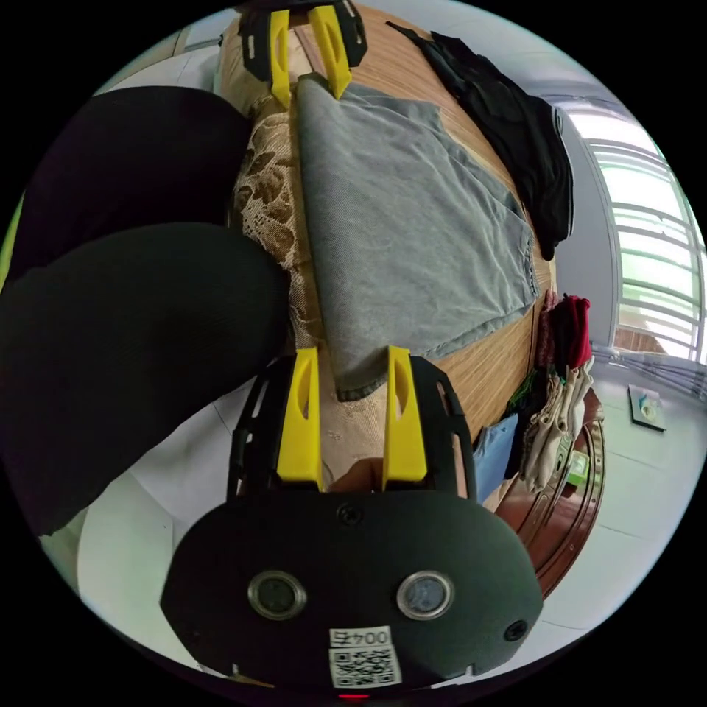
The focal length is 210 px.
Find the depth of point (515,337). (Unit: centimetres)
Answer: 45.8
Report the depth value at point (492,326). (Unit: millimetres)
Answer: 294
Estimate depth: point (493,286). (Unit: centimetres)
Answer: 29.5
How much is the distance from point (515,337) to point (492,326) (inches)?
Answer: 10.6
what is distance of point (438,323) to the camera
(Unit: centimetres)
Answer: 22.1
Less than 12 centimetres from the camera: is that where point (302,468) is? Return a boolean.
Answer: True
